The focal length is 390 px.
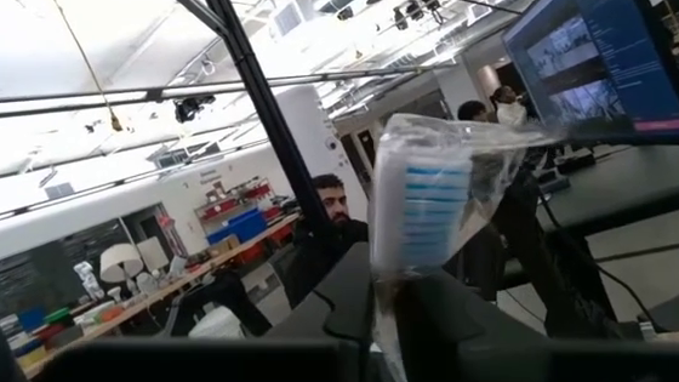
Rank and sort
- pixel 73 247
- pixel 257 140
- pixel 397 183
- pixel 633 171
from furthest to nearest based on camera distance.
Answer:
1. pixel 257 140
2. pixel 73 247
3. pixel 633 171
4. pixel 397 183

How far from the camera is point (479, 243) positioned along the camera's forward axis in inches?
16.41

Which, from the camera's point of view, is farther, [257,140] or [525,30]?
[257,140]

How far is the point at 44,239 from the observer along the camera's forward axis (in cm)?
440.3

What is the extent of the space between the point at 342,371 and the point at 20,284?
5.38 m

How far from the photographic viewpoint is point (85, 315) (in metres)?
2.81

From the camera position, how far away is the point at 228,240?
3.75 metres

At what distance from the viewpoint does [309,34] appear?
411.4 cm

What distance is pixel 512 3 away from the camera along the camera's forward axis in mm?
4918

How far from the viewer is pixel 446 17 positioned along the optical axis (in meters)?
4.98

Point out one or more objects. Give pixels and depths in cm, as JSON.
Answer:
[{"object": "bristles", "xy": [433, 209], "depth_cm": 7.6}]

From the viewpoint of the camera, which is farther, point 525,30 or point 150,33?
point 150,33

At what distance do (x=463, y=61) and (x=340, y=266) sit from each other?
556.7 cm

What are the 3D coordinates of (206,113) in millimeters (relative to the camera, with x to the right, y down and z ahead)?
(-1809, -1057, 5389)

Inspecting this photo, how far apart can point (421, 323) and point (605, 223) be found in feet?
3.46

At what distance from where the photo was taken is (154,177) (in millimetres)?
5132

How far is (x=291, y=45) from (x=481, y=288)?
4.14m

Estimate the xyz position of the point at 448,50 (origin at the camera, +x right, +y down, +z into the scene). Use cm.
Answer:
(141.6, -183.3, 511.0)
